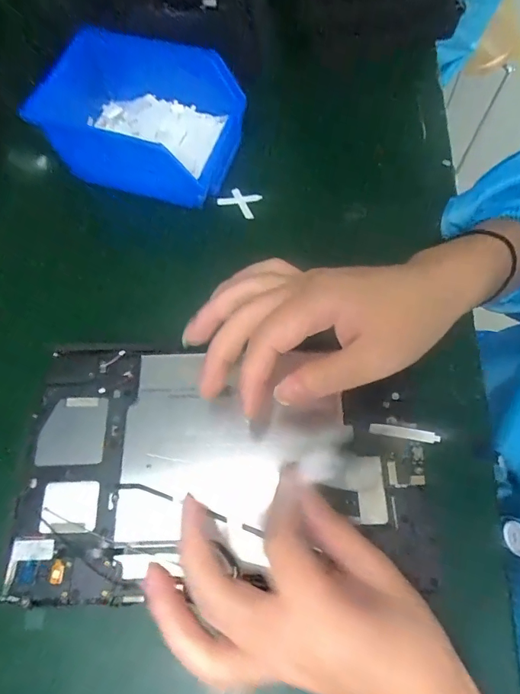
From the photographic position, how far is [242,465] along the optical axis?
0.27 m

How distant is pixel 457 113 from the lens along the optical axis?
3.597 ft

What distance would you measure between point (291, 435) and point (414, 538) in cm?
9.1

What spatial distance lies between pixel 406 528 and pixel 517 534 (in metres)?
0.07

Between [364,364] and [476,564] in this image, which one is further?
[476,564]

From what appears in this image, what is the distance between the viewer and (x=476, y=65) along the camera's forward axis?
0.92 m

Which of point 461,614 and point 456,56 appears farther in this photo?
point 456,56

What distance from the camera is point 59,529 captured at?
0.26 m

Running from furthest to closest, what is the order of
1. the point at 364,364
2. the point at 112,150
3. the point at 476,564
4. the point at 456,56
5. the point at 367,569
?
the point at 456,56, the point at 112,150, the point at 476,564, the point at 364,364, the point at 367,569

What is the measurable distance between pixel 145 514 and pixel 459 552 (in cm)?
18.4

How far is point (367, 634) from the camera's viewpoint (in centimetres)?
17.6

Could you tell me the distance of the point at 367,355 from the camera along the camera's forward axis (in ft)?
0.75

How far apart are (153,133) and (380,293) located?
10.21 inches

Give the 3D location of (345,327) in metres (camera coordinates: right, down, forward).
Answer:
(0.043, -0.010, 0.224)

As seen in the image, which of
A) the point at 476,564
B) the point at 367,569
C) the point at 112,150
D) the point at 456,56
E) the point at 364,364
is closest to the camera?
the point at 367,569

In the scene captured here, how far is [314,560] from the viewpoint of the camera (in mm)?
184

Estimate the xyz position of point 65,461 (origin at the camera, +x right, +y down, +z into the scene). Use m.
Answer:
(-0.119, 0.071, 0.270)

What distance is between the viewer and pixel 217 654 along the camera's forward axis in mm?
178

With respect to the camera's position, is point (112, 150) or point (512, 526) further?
point (112, 150)

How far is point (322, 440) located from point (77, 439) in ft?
0.50

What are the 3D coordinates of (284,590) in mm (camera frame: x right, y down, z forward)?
(10, 98, 177)

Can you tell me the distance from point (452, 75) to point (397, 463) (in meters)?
1.00

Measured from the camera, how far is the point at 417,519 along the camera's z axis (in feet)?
0.84
